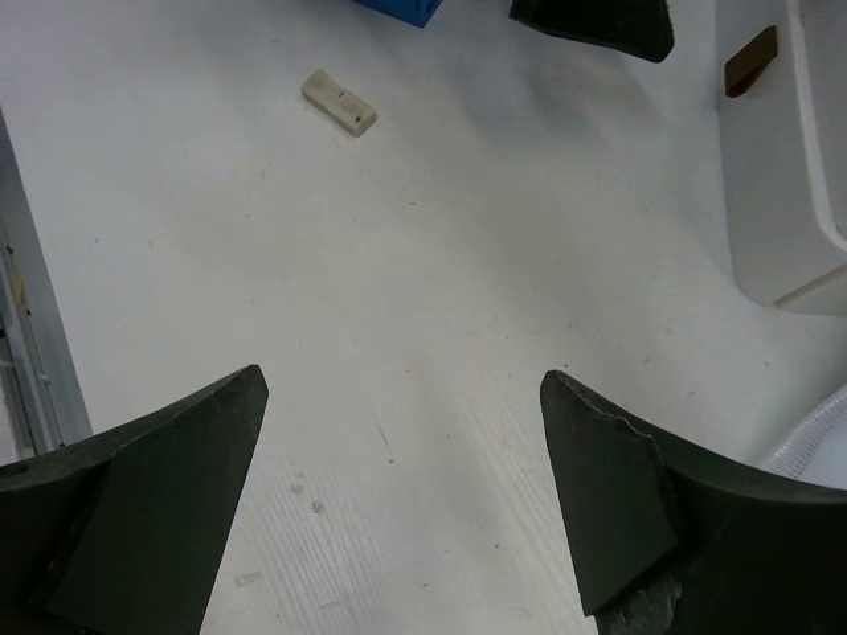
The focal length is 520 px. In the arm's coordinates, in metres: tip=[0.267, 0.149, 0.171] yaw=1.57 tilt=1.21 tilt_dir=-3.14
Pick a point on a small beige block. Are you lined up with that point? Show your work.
Small beige block: pixel (339, 103)
Where the gripper would land if lowered vertically: (418, 441)
Error right in the image ≈ -0.056 m
Error up in the image ≈ 0.223 m
Image right, in the arm's axes = (cos(yaw), sin(yaw)) = (cos(1.57), sin(1.57)) = (0.001, 1.000)
Image up, in the arm's axes = (-sin(yaw), cos(yaw)) = (-1.000, 0.001)
Move = error right * image right + error up * image up = -0.056 * (0.001, 1.000) + 0.223 * (-1.000, 0.001) = (-0.223, -0.056) m
Goal = tip + move = (0.267, 0.149) + (-0.223, -0.056) = (0.044, 0.093) m
Distance to move = sqrt((-0.223)^2 + (-0.056)^2) = 0.230 m
Lined up (within 0.02 m)? 0.230 >= 0.02, so no
